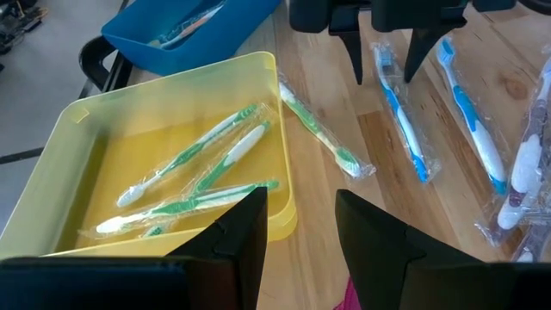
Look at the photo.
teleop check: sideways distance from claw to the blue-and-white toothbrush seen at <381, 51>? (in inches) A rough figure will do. Looks like 5 in to the right.
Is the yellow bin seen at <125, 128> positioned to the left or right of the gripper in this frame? It's left for the yellow bin seen at <125, 128>.
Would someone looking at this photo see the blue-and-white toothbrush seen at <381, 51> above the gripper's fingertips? Yes.
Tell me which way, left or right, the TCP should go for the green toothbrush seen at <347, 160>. Right.
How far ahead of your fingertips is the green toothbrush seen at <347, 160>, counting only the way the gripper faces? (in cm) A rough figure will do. 14 cm.
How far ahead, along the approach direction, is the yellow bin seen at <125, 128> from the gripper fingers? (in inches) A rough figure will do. It's 10 in.
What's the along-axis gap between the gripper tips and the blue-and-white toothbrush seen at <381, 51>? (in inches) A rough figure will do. Approximately 11 in.
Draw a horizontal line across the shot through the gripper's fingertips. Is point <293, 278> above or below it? Point <293, 278> appears below the gripper's fingertips in the shot.
